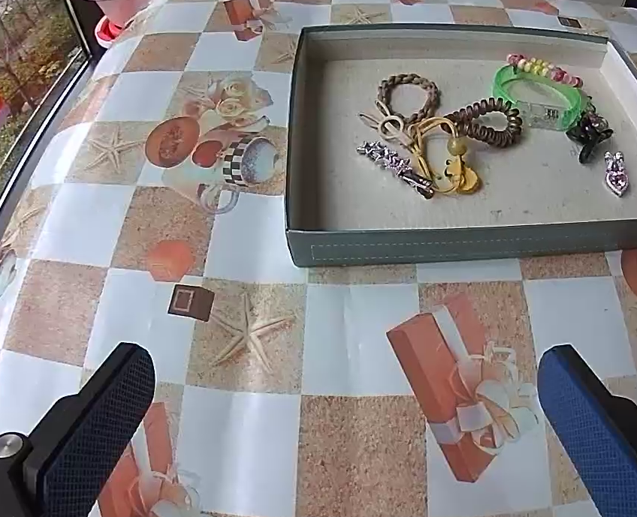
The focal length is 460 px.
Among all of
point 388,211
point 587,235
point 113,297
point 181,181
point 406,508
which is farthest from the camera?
point 181,181

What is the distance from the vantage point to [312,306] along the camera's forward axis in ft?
0.852

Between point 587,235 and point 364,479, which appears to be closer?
point 364,479

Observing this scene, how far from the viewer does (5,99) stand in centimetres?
81.1

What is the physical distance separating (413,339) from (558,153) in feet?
0.593

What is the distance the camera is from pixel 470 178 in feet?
0.940

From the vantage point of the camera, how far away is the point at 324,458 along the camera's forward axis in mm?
215

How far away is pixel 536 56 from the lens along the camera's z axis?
0.359 meters

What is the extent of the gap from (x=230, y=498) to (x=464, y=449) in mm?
118

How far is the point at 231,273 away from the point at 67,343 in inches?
4.34

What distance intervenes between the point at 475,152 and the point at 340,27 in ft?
0.514

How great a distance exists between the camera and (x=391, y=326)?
250mm

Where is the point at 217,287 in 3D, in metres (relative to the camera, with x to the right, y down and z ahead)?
(-0.059, 0.018, 0.267)

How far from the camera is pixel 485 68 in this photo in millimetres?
360

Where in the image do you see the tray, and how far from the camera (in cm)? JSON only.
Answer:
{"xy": [499, 238], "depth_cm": 24.3}

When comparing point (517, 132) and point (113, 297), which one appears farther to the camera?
point (517, 132)

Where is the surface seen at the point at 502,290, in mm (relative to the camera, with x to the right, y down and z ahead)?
(106, 20, 255)

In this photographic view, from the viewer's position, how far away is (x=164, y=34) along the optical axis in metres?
0.410
